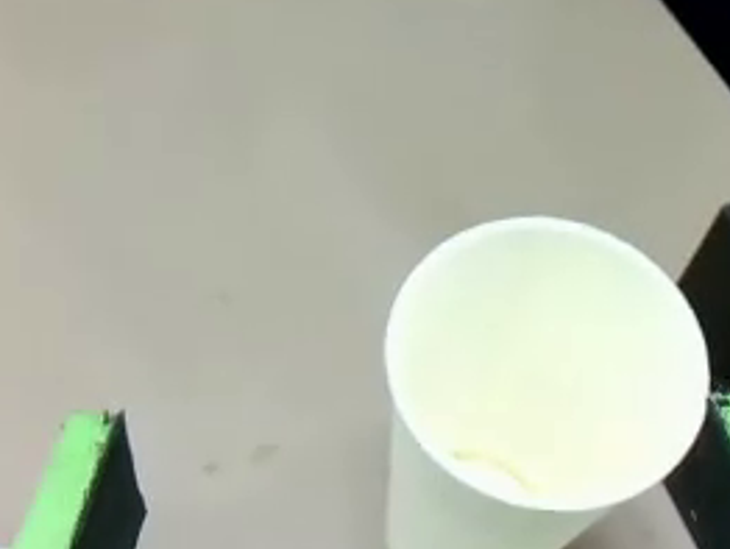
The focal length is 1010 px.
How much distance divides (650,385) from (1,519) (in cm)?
26.5

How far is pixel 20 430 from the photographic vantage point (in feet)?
1.370

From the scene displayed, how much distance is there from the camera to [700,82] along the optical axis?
1.795 ft

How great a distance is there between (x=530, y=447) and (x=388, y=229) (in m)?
0.160

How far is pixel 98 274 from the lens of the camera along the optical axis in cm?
45.9

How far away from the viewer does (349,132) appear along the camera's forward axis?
1.680ft

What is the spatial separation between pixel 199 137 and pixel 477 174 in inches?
5.56

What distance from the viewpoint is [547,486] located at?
13.87 inches

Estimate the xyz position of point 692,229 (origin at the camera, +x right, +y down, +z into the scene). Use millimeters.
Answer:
(165, -21, 495)

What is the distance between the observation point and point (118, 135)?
50.3cm

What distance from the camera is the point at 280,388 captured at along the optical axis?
0.438 meters

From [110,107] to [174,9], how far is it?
0.077 metres

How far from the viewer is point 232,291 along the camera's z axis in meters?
0.461

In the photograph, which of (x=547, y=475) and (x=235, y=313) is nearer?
(x=547, y=475)

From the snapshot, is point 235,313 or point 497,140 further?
point 497,140

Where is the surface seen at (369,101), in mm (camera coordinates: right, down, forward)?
(2, -90, 523)

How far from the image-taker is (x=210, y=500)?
1.345 ft

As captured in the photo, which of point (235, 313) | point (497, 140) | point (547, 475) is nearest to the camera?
point (547, 475)

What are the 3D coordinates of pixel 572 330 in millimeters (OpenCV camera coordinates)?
(65, 18, 313)

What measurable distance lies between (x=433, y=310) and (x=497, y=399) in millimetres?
62

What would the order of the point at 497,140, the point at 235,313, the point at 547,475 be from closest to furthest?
1. the point at 547,475
2. the point at 235,313
3. the point at 497,140

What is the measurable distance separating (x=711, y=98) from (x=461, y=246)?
31.6 centimetres
